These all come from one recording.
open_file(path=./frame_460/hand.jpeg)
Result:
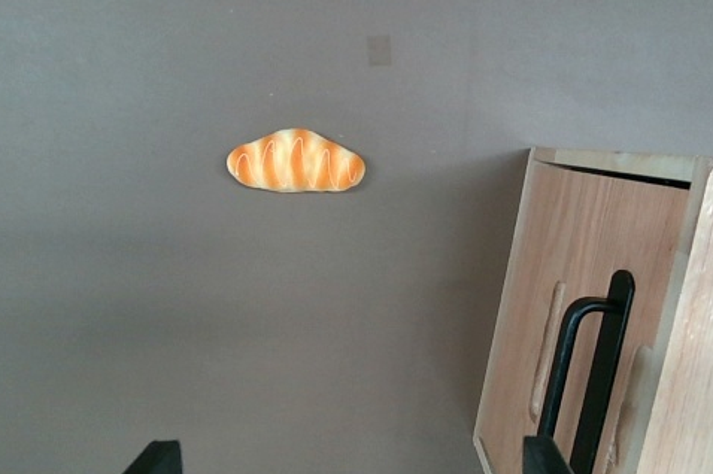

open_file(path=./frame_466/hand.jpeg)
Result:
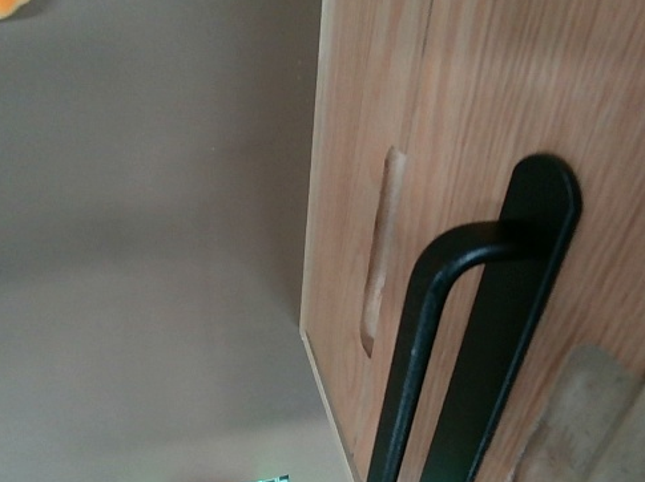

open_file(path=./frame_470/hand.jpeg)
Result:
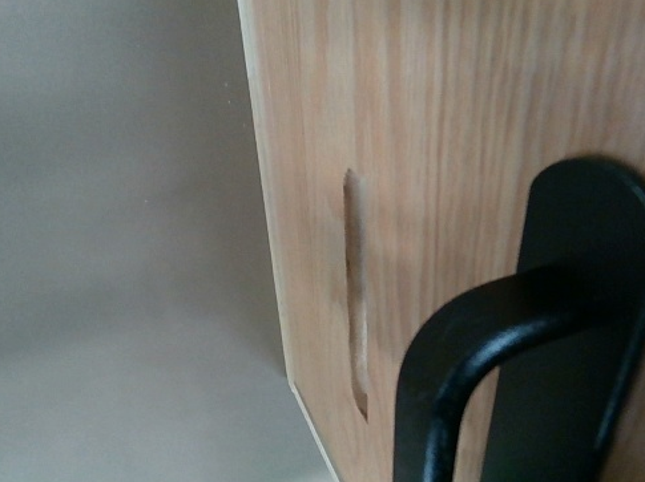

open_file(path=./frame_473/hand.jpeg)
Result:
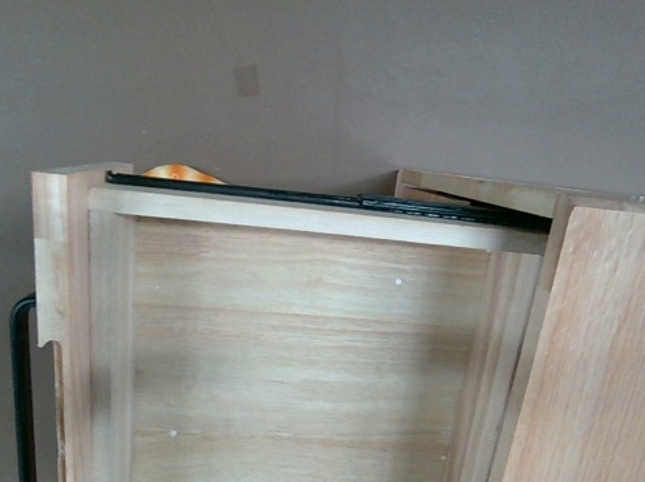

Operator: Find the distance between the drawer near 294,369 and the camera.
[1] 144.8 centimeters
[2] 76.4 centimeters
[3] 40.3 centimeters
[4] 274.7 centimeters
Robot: [3]
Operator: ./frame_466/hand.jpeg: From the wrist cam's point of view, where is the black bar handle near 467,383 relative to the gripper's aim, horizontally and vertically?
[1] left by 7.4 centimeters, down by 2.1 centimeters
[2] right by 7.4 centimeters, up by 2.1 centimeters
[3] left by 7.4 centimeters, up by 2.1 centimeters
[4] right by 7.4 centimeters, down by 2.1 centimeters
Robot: [2]
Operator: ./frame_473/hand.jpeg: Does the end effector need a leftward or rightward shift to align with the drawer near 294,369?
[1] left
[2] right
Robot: [2]
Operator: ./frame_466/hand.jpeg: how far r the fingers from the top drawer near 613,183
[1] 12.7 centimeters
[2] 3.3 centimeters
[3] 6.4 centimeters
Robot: [1]
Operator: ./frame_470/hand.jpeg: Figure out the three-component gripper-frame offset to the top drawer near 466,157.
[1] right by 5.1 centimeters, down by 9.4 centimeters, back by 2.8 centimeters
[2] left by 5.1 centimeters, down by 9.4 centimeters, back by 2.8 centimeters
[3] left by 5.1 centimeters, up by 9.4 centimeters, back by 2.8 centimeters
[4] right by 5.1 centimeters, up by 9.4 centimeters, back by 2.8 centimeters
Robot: [4]
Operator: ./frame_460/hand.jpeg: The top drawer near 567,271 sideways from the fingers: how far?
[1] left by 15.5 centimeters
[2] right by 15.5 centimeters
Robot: [2]
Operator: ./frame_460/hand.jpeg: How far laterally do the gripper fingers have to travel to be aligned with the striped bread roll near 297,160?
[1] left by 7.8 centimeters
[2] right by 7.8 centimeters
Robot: [1]
